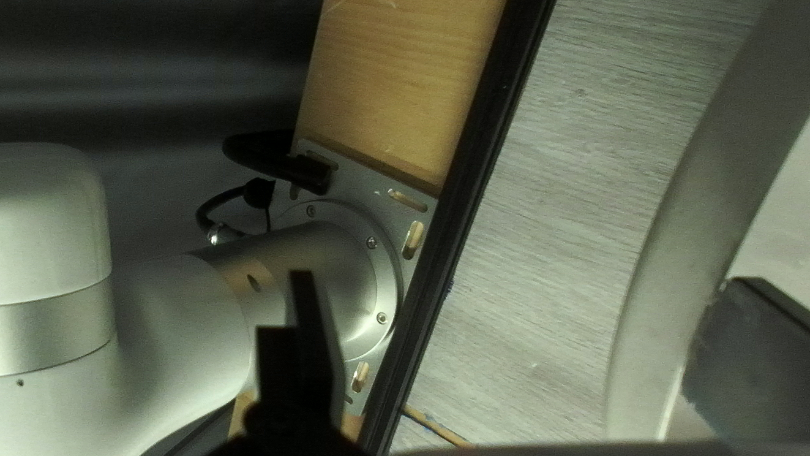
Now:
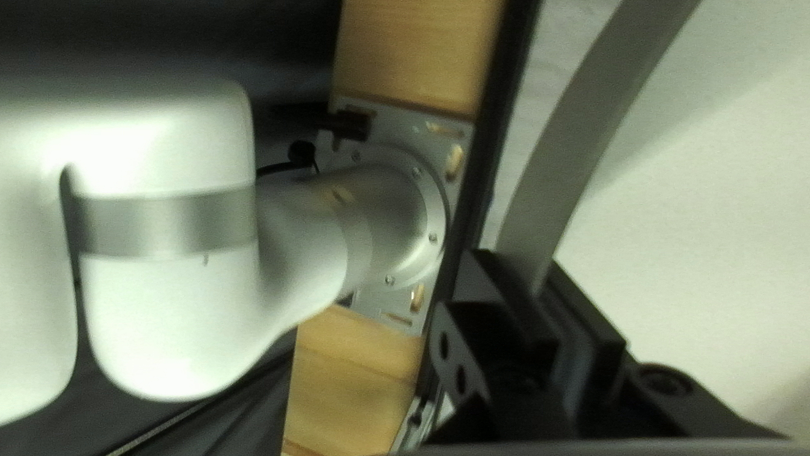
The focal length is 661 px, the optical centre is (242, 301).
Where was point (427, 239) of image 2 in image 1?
[374, 317]
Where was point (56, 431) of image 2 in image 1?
hidden
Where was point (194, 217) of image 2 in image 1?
[12, 332]
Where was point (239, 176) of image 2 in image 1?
[84, 278]
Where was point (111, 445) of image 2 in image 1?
hidden
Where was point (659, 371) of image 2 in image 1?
on the gripper
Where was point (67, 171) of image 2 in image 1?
out of view
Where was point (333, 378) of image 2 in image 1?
hidden
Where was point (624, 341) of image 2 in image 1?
moved
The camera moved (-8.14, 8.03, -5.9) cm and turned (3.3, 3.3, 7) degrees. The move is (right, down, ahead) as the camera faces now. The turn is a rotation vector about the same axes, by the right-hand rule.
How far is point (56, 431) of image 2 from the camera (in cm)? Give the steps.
Match in image 1: hidden, so can't triangulate
Depth by eye ≈ 92.2 cm
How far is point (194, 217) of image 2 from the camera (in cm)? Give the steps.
Match in image 1: (12, 332)
Lens distortion: small
Corrected for the turn = (12, 332) rotated by (-3.3, -3.3, -7) degrees = (-25, 402)
Shift in x = -25 − 194 = -219 px
Pixels from centre = -25 − 242 = -267 px
Depth = (focal length × move right − pixels from centre × move ahead) / shift = (661 × (-8.14) − (-267) × (-5.9)) / (-219) = (-5380.54 − 1575.3) / (-219) = -6955.84 / (-219) = 31.8 cm
